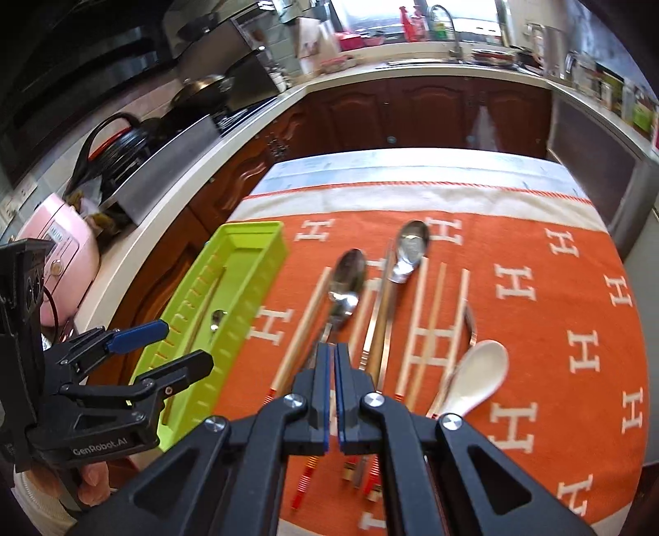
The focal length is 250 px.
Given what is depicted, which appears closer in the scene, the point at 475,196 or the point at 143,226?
the point at 475,196

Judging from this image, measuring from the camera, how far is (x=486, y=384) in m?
0.15

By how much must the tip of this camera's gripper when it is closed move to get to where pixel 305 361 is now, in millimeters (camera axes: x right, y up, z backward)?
(-23, -33, -87)

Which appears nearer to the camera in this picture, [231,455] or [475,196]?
[231,455]

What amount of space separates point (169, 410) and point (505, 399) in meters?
0.32

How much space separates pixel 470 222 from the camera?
25.5cm

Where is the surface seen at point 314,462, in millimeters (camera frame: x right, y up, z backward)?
(-13, -140, -162)

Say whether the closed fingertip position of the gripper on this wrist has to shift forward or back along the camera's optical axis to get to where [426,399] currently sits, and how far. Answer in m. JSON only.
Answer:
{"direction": "forward", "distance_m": 0.039}

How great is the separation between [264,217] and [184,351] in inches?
9.04

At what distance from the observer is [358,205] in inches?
12.77

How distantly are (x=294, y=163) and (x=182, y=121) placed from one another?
19.26 inches

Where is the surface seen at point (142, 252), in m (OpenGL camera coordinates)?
(-0.308, 0.050, -0.327)

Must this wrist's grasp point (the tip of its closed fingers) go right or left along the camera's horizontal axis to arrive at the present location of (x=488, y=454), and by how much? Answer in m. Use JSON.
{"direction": "right", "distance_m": 0.042}

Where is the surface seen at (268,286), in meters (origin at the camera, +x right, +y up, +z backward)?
(-0.069, -0.003, -0.277)

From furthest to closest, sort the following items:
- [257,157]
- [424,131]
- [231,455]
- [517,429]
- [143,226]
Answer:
1. [424,131]
2. [257,157]
3. [143,226]
4. [517,429]
5. [231,455]

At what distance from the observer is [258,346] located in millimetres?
240

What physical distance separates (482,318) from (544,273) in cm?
9.5

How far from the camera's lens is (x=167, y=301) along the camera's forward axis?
39.1cm

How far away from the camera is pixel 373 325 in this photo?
0.22 meters

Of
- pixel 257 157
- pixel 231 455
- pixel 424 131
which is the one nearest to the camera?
pixel 231 455

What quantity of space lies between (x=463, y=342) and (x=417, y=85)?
0.95m

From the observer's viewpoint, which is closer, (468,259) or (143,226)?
(468,259)

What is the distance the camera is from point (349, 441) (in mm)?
62

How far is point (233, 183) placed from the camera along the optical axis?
53.6cm

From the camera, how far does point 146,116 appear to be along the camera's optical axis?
611 millimetres

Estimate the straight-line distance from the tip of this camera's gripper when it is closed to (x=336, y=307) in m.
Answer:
0.10

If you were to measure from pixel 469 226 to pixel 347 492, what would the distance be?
0.29 m
